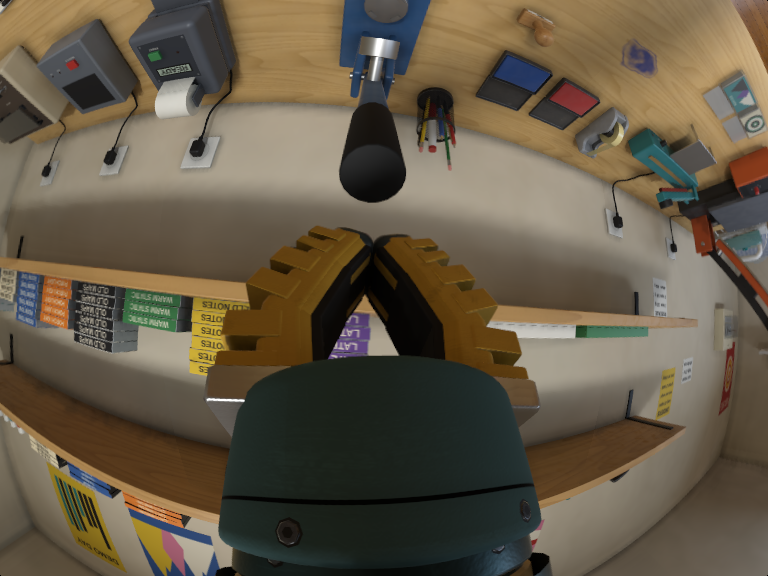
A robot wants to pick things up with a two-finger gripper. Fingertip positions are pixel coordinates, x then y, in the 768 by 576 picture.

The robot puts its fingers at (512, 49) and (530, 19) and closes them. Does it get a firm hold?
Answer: No

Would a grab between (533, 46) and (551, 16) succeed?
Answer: Yes

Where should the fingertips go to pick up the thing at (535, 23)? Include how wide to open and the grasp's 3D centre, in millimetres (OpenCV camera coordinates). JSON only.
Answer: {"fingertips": [[530, 44], [552, 17]], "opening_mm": 68, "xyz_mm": [243, -398, 272]}

